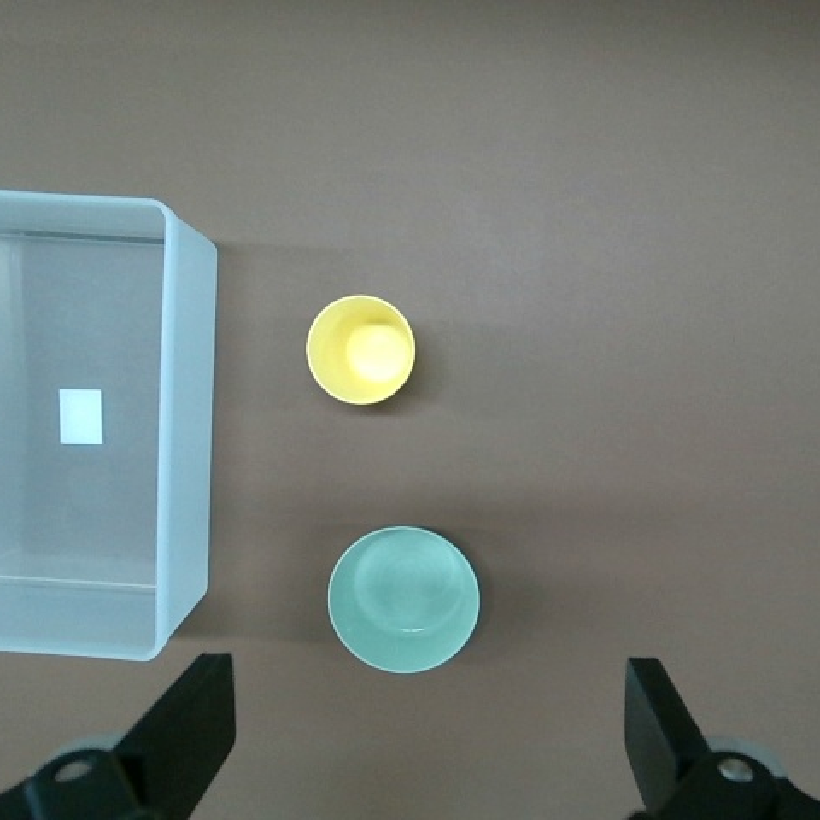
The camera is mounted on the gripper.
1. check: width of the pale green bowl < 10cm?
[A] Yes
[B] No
B
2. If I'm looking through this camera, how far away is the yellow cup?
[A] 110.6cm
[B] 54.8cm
B
